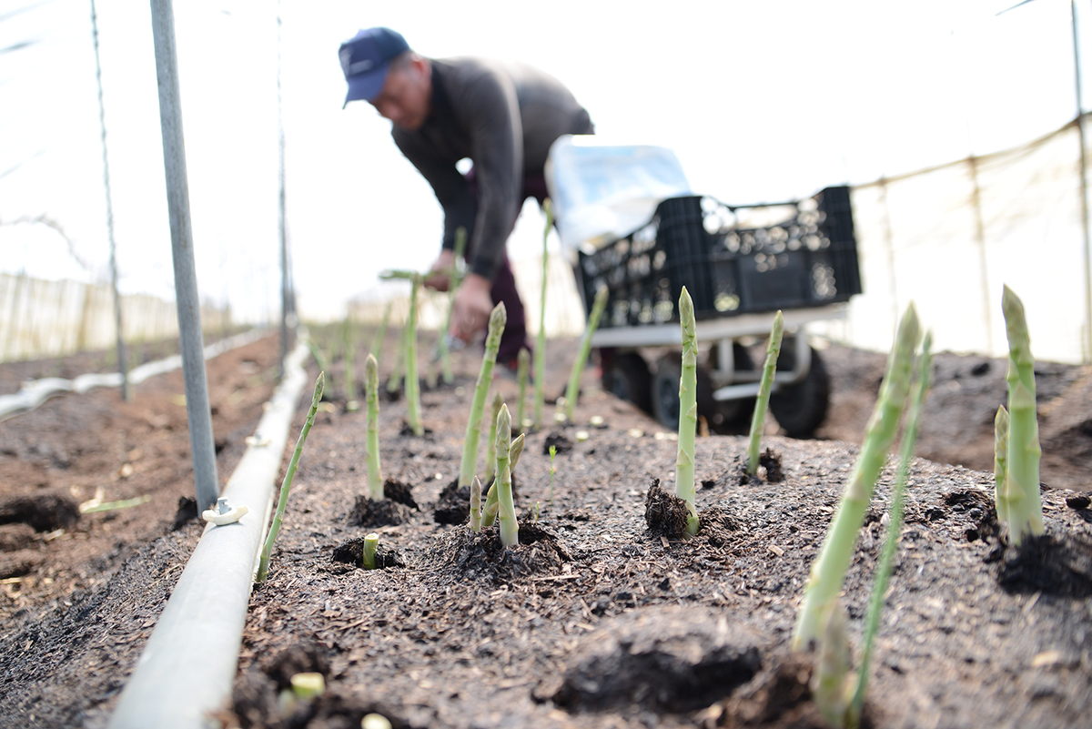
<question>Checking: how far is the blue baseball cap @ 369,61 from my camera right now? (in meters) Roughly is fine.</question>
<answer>1.33 m</answer>
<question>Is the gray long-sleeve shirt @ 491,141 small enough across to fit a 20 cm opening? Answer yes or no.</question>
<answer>no</answer>
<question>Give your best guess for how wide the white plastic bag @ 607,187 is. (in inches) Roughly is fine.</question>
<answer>11 in</answer>
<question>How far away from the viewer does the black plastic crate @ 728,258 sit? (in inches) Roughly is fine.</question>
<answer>53 in</answer>
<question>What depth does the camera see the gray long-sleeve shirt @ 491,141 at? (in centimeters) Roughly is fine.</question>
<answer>140 cm</answer>
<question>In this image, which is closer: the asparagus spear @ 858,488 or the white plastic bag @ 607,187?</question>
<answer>the asparagus spear</answer>
